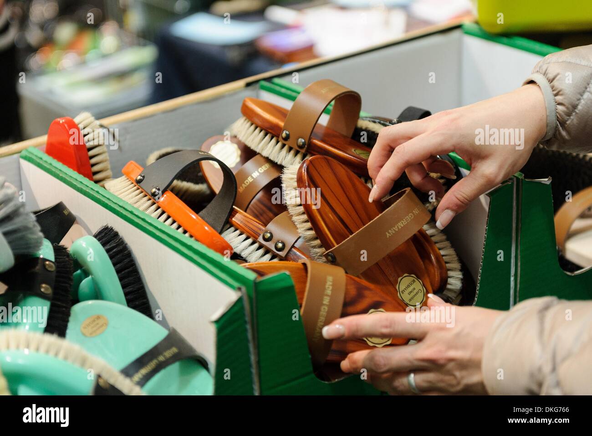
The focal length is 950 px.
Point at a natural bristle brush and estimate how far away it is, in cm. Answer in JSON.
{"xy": [355, 216], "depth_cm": 82.1}
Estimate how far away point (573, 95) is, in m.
0.832
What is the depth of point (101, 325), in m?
0.748
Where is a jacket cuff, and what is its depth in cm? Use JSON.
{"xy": [515, 350], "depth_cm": 68.3}
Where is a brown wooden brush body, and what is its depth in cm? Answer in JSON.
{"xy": [351, 302], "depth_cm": 75.7}
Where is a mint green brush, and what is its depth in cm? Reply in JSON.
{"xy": [139, 349], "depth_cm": 73.0}
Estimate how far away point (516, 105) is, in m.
0.832
